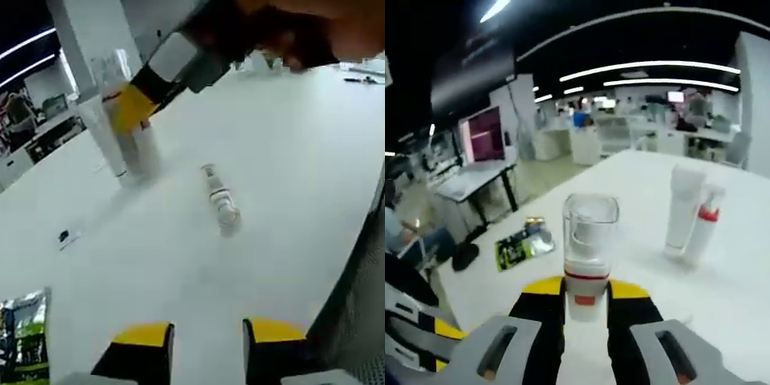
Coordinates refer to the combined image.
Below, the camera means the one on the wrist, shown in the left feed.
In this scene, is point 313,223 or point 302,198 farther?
point 302,198

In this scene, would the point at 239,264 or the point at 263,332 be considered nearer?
the point at 263,332

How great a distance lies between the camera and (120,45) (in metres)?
2.47

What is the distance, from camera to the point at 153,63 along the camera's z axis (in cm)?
13.3

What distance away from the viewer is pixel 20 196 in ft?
2.21

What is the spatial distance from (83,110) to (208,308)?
1.151 feet

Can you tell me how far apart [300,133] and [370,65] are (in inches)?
39.45

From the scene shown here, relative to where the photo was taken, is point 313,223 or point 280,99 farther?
point 280,99

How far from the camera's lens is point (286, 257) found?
23.4 centimetres

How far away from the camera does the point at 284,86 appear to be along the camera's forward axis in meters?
0.75

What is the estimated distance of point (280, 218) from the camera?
0.28m

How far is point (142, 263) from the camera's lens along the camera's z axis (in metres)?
0.29

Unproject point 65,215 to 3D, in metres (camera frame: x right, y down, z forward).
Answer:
(-0.270, 0.044, 0.454)

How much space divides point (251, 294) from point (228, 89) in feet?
2.70

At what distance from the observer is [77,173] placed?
24.43 inches

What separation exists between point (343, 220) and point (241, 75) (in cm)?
101.9

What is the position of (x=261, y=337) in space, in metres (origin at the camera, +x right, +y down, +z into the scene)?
(0.026, 0.056, 0.077)
